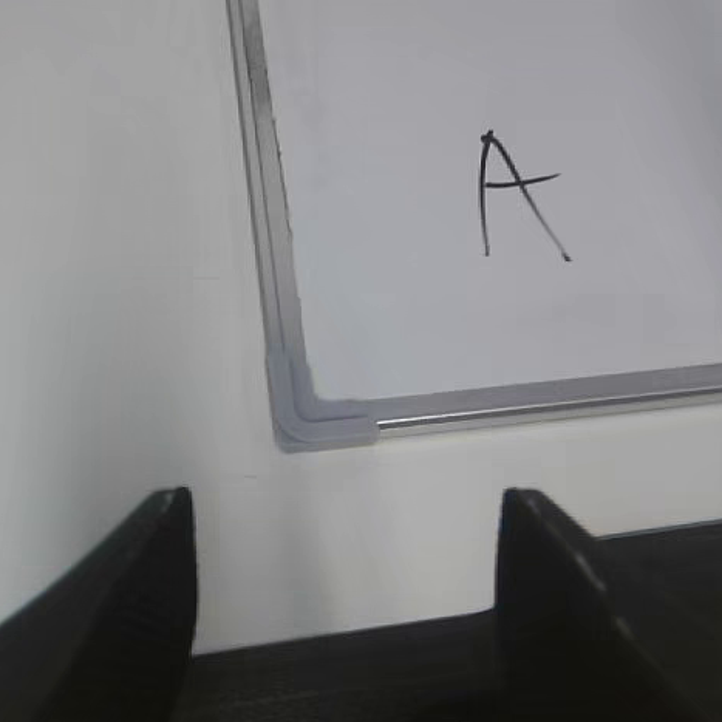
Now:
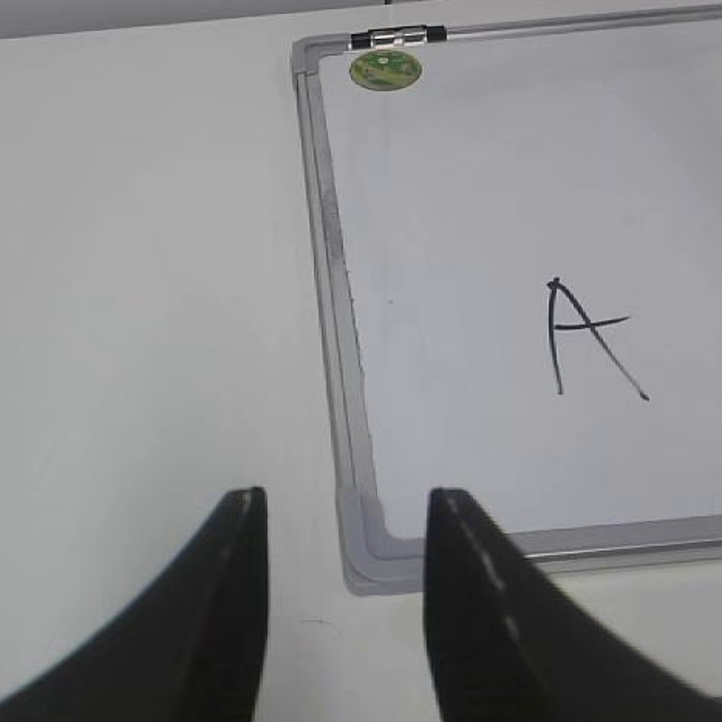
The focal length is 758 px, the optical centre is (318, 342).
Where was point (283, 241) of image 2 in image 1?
[205, 82]
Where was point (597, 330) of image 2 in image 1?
[527, 188]
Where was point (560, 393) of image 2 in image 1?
[485, 254]
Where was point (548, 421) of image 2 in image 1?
[472, 282]
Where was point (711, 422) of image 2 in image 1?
[626, 283]
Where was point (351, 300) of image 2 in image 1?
[279, 152]
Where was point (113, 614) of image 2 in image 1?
[46, 477]
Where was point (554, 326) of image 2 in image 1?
[484, 184]
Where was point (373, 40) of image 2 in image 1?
out of view
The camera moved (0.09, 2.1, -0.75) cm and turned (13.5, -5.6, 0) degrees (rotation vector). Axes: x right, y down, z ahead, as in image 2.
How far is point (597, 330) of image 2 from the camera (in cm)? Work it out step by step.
Match in image 1: (527, 188)
Lens distortion: small
Corrected for the turn = (527, 188) rotated by (-13.5, 5.6, 0) degrees = (604, 367)
Disparity in y = 367 − 330 = 37 px
Pixels from centre = 367 − 342 = 25 px
Depth = (focal length × move down − pixels from centre × move ahead) / disparity = (758 × 2.1 − 25 × (-0.75)) / 37 = (1591.8 − (-18.75)) / 37 = 1610.55 / 37 = 43.5 cm
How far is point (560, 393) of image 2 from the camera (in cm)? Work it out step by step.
Match in image 1: (485, 254)
Lens distortion: small
Corrected for the turn = (485, 254) rotated by (-13.5, 5.6, 0) degrees = (565, 434)
Disparity in y = 434 − 393 = 41 px
Pixels from centre = 434 − 342 = 92 px
Depth = (focal length × move down − pixels from centre × move ahead) / disparity = (758 × 2.1 − 92 × (-0.75)) / 41 = (1591.8 − (-69)) / 41 = 1660.8 / 41 = 40.5 cm
